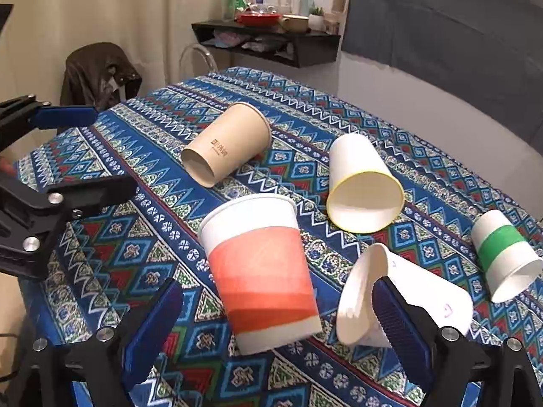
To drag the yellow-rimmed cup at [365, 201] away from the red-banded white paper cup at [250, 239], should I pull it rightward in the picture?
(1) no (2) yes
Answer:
2
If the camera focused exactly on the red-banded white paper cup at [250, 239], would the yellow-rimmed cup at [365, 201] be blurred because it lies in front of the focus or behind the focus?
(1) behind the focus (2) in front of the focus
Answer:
1
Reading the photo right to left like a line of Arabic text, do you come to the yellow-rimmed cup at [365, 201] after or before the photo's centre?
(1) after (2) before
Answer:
2
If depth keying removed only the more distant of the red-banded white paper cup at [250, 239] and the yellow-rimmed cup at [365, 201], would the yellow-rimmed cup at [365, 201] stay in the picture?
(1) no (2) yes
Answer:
1
